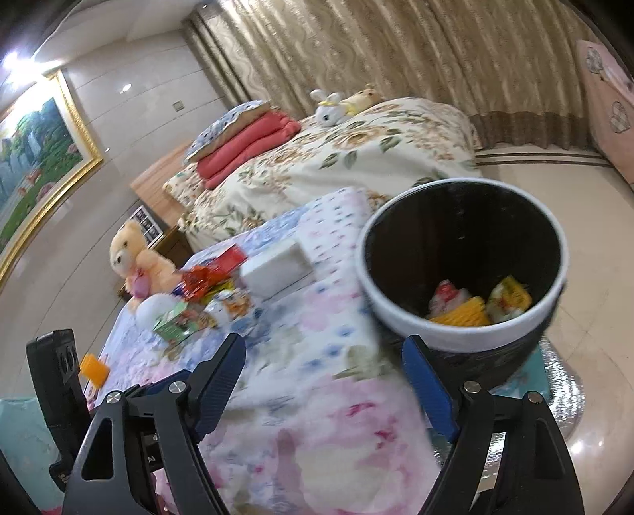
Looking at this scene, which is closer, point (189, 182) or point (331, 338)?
point (331, 338)

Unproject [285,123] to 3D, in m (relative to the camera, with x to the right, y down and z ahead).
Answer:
(-0.176, -0.751, 1.228)

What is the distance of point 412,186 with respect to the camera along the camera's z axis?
0.604 metres

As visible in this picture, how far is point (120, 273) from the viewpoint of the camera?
1.502ft

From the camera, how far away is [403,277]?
282 mm

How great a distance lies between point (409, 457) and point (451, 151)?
0.664 meters

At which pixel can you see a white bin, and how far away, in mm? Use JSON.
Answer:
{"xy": [462, 269], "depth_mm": 285}

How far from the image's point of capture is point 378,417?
14.4 centimetres

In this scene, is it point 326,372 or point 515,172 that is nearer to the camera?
point 326,372

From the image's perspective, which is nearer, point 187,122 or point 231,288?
point 231,288

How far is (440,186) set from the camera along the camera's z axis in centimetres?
25.8

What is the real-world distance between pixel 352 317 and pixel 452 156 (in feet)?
1.812

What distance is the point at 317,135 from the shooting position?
0.937 metres

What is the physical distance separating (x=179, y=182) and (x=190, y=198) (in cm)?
14.4

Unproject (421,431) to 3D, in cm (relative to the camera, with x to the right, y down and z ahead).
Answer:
(8.2, 13.6, 14.6)

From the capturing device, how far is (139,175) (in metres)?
1.350

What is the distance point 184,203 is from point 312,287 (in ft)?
4.804

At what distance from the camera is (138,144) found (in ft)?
4.310
